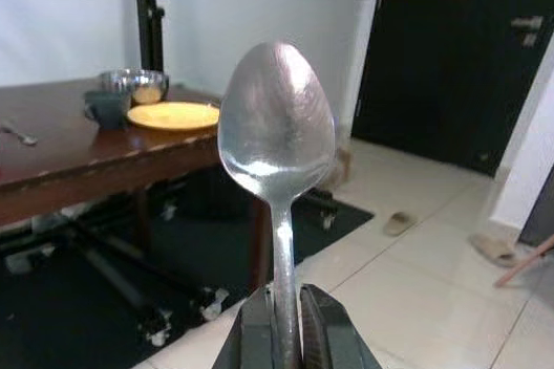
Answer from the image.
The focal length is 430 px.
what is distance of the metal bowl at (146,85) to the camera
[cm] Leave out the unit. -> 94.4
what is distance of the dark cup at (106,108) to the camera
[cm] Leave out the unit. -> 81.3
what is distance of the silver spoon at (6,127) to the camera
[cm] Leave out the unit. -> 78.9
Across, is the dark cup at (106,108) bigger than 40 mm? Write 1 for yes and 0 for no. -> 1
